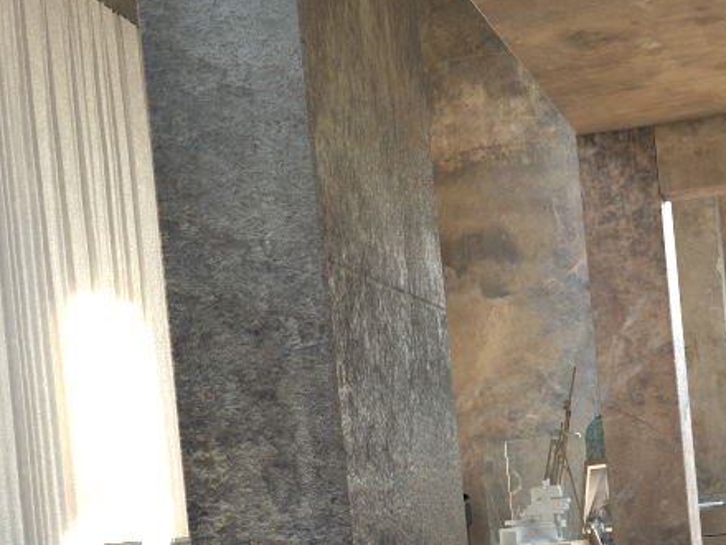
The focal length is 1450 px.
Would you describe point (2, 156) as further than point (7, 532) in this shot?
Yes

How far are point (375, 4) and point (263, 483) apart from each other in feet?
5.12

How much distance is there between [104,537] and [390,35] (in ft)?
51.1

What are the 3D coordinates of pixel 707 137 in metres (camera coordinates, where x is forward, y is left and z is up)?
(11.21, -2.62, 1.03)

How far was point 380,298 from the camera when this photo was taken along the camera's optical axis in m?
4.18

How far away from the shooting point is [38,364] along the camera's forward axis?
735 inches

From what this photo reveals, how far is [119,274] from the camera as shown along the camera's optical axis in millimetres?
21034

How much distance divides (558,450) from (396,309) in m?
50.2

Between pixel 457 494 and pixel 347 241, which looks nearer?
pixel 347 241

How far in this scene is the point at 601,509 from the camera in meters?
16.3

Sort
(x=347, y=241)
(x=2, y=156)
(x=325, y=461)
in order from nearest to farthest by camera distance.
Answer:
1. (x=325, y=461)
2. (x=347, y=241)
3. (x=2, y=156)

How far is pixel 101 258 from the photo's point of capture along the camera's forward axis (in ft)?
67.8

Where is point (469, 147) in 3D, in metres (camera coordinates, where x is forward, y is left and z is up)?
(26.00, -1.87, 2.13)

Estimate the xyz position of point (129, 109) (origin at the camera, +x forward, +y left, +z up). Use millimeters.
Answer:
(22133, 3273, 2228)

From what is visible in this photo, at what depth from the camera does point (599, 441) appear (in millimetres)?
25308

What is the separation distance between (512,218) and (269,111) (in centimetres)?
2192

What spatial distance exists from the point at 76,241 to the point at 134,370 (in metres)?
2.01

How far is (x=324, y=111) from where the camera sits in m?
3.95

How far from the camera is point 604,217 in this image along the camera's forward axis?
37.4 ft

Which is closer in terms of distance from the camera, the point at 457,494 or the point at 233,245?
the point at 233,245

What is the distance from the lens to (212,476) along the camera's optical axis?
380 cm

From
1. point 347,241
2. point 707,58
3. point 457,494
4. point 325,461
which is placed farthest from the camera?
point 707,58

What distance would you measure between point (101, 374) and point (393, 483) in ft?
54.2
